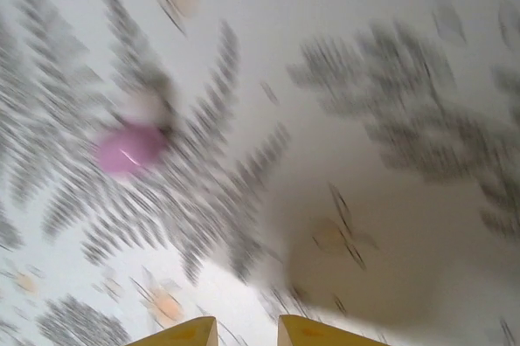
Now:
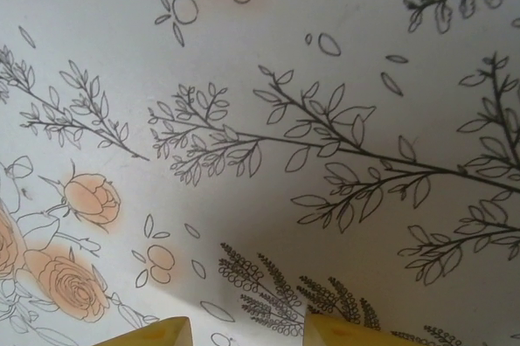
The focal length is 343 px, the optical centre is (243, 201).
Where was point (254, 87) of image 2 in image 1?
out of view
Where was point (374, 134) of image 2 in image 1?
out of view
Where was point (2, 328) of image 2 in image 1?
out of view
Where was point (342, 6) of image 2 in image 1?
out of view
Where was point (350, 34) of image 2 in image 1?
out of view
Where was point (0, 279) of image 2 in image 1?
out of view
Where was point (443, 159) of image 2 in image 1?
out of view
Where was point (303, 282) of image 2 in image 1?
moved
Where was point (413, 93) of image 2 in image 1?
out of view
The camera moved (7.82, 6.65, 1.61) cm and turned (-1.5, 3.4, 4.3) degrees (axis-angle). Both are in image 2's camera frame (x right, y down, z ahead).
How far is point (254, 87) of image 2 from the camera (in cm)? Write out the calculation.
Same point in image 1: out of view, so can't triangulate
Estimated depth ≈ 7.3 cm
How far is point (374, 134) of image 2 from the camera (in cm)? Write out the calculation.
Same point in image 1: out of view, so can't triangulate
Estimated depth ≈ 6.9 cm
